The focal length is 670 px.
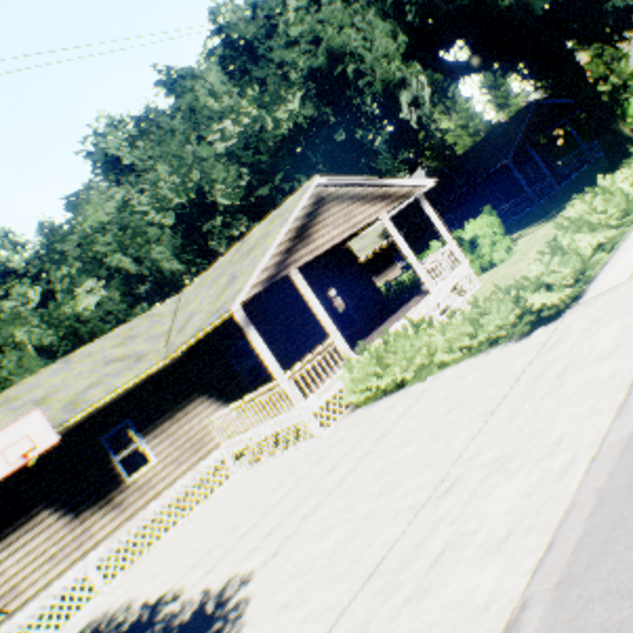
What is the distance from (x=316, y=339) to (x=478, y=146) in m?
25.3

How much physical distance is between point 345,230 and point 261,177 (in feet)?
94.2

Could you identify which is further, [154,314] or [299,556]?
[154,314]

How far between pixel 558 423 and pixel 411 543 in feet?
8.58

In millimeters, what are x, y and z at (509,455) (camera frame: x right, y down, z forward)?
(2832, 1945, 9913)

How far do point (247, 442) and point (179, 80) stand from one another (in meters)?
41.9

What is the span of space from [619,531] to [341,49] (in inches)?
1062

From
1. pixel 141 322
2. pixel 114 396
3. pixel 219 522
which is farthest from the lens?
pixel 141 322

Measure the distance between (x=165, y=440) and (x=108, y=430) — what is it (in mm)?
1776

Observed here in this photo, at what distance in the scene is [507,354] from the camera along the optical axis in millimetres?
14947

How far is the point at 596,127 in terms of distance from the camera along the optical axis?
31.6m

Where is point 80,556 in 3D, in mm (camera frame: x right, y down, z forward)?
(-6190, 6229, 20773)

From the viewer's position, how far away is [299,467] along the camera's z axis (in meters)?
18.8

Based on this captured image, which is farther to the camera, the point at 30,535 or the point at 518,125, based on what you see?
the point at 518,125

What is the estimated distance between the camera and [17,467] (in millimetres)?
19005

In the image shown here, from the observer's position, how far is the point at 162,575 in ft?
60.0

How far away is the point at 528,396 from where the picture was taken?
37.9 ft

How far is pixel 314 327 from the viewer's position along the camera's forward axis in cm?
2757

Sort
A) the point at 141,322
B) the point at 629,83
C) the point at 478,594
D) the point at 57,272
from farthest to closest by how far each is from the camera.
the point at 57,272
the point at 629,83
the point at 141,322
the point at 478,594

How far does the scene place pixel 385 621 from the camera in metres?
8.31

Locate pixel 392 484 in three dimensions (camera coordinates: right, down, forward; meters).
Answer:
(1.42, 2.88, 12.55)

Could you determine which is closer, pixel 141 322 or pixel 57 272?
pixel 141 322

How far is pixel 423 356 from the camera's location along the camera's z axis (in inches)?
704
